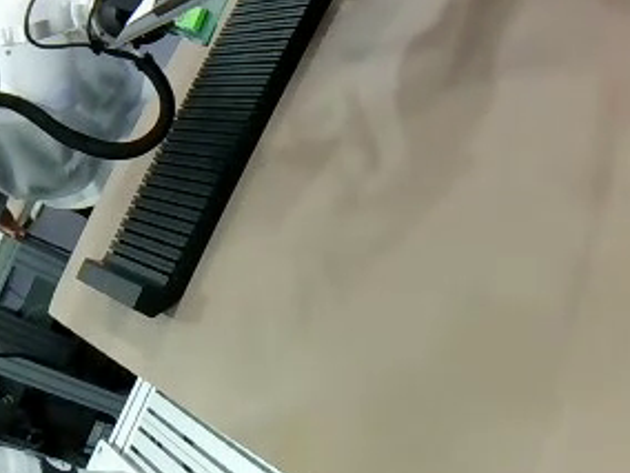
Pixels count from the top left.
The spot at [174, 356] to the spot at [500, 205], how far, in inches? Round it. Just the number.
16
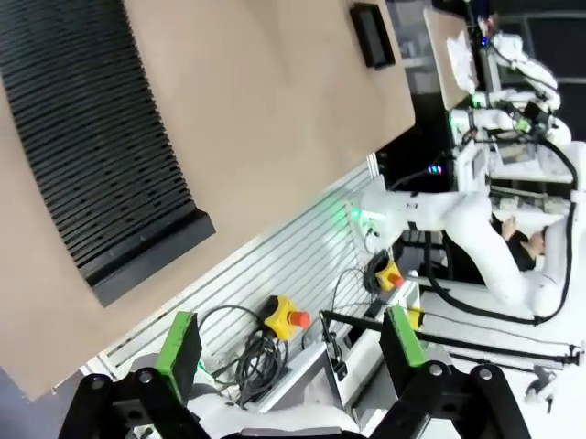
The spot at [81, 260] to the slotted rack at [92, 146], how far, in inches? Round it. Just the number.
5
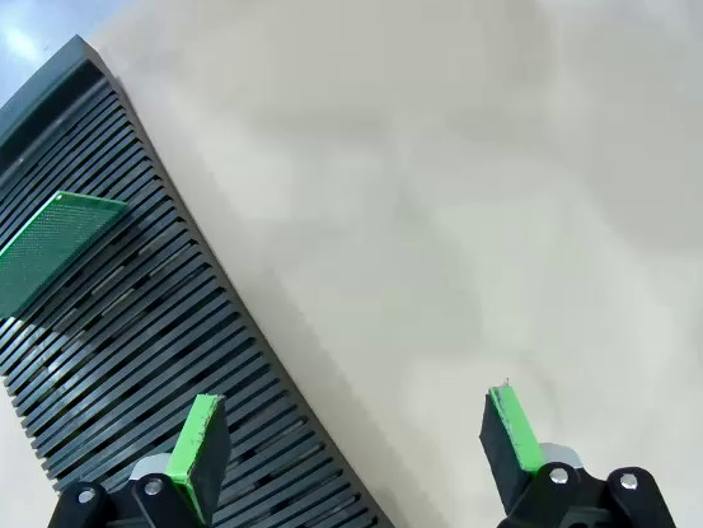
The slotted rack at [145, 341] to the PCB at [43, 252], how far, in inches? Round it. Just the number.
3
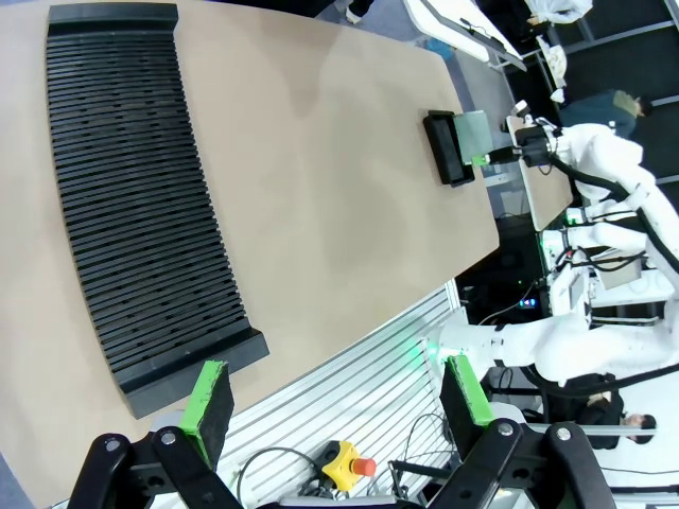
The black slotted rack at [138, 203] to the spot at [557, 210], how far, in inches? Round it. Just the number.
93
